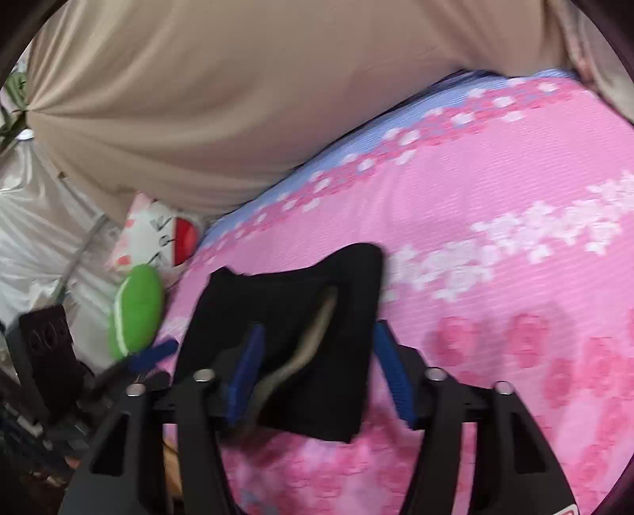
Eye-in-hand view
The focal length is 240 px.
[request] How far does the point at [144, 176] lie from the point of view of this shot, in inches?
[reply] It's about 25.5 in away.
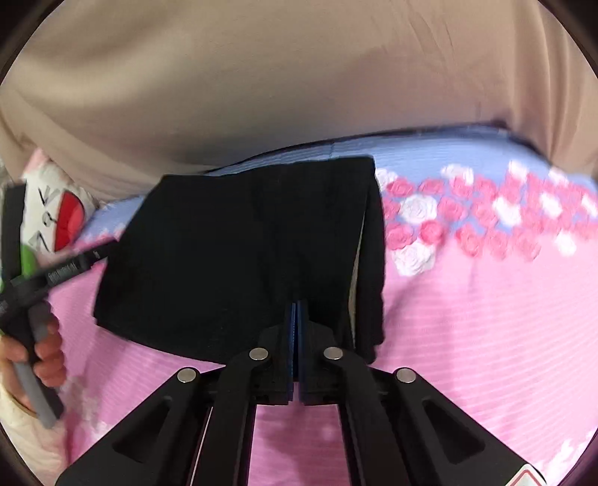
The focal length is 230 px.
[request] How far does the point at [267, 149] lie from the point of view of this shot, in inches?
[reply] It's about 11.5 in away.
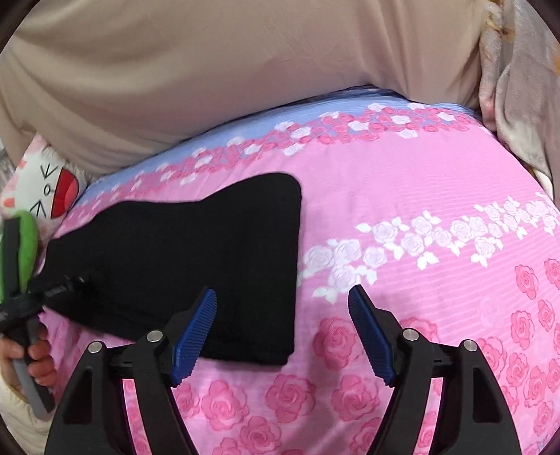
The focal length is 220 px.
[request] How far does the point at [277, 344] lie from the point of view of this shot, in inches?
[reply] It's about 5.7 in away.
